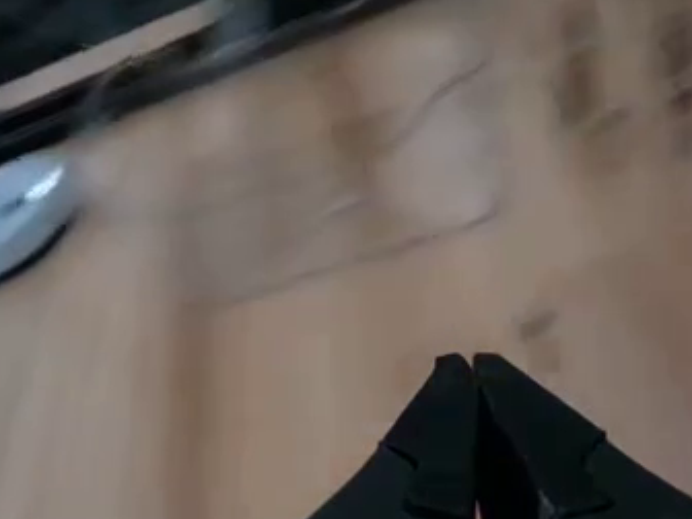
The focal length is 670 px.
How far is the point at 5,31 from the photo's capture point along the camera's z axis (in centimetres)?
309.4

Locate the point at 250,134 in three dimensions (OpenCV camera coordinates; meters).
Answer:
(-0.078, -0.103, 0.563)

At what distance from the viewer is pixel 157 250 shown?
19.84 inches

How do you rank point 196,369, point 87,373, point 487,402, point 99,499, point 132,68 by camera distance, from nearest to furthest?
1. point 487,402
2. point 99,499
3. point 196,369
4. point 87,373
5. point 132,68

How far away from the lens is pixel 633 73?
1.455ft

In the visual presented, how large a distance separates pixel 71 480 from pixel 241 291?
148mm

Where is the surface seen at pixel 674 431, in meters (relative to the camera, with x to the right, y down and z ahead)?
(0.144, 0.076, 0.280)

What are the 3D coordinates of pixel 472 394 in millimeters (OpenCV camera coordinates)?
(17, 18, 87)

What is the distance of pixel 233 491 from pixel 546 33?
0.40 m

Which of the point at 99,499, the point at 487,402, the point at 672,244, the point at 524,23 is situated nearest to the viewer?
the point at 487,402

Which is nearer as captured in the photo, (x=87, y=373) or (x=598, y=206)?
(x=598, y=206)

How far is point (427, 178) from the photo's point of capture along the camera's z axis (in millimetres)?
448

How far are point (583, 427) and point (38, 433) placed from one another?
1.384 ft

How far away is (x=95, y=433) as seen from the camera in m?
0.41

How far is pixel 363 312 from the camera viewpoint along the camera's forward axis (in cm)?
39.3

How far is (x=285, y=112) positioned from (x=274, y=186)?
9.2cm

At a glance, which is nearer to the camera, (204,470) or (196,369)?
(204,470)

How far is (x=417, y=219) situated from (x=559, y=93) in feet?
0.46

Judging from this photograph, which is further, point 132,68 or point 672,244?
point 132,68

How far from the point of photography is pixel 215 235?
0.49m

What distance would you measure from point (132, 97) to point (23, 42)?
9.487ft

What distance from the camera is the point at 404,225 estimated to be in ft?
1.40

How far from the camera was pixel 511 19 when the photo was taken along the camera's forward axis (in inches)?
21.19
